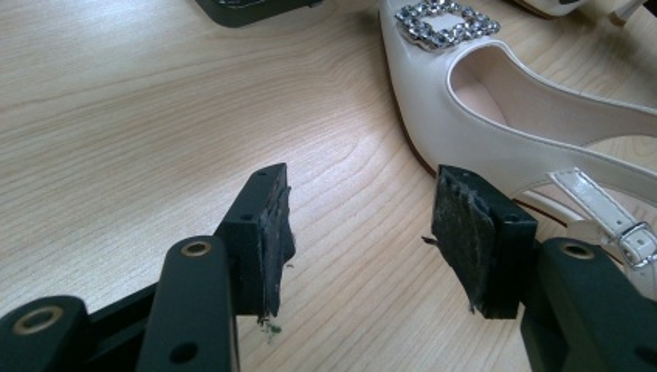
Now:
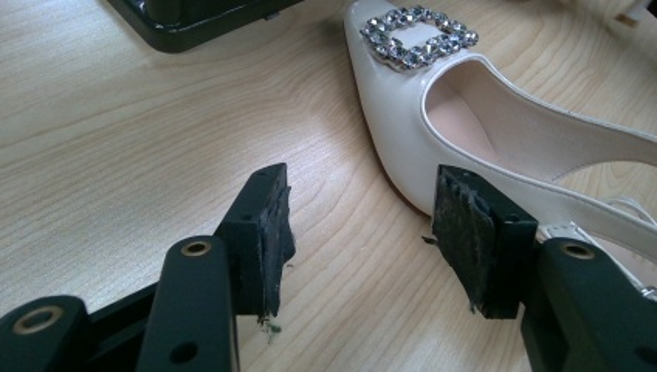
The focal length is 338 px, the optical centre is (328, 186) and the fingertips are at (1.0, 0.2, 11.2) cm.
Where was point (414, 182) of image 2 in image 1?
[437, 147]
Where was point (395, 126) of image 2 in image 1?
[422, 97]
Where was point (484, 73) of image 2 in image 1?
[503, 60]
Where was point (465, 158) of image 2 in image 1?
[484, 122]
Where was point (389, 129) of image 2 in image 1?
[416, 100]
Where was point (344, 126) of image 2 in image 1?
[375, 100]
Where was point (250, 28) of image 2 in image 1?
[296, 13]
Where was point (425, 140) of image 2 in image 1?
[449, 108]
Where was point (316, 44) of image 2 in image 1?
[353, 30]
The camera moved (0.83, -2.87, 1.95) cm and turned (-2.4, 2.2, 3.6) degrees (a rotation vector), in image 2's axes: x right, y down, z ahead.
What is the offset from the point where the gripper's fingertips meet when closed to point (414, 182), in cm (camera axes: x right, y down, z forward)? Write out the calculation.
Match in image 1: (437, 147)
Lens distortion: small
Corrected for the turn = (437, 147) rotated by (2.4, -2.2, -3.6) degrees = (420, 127)
Shift in y = 127 - 182 = -55 px
Pixels from centre = 127 - 186 = -59 px
Depth = (focal length · move down - pixels from centre · move ahead) / shift = (338 · (-2.87) - (-59) · 1.95) / (-55) = (-970.06 - (-115.05)) / (-55) = -855.01 / (-55) = 15.5 cm
Right of the camera = (x - centre x) · depth / focal length = (414 - 328) · 15.5 / 338 = 3.9 cm
Down from the camera = (y - centre y) · depth / focal length = (182 - 186) · 15.5 / 338 = -0.2 cm
Offset = (right, down, depth) - fingertips = (3.9, -0.2, 15.5) - (1.0, 0.2, 11.2) = (2.9, -0.4, 4.3) cm
Would the fingertips close on that exact spot? no
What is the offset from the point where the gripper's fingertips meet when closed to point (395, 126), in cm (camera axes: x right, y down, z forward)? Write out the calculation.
Match in image 1: (422, 97)
Lens distortion: small
Corrected for the turn = (422, 97) rotated by (2.4, -2.2, -3.6) degrees = (403, 77)
Shift in y = 77 - 126 = -49 px
Pixels from centre = 77 - 186 = -109 px
Depth = (focal length · move down - pixels from centre · move ahead) / shift = (338 · (-2.87) - (-109) · 1.95) / (-49) = (-970.06 - (-212.55)) / (-49) = -757.51 / (-49) = 15.5 cm
Right of the camera = (x - centre x) · depth / focal length = (395 - 328) · 15.5 / 338 = 3.1 cm
Down from the camera = (y - centre y) · depth / focal length = (126 - 186) · 15.5 / 338 = -2.8 cm
Offset = (right, down, depth) - fingertips = (3.1, -2.8, 15.5) - (1.0, 0.2, 11.2) = (2.1, -3.0, 4.3) cm
Would the fingertips close on that exact spot? no
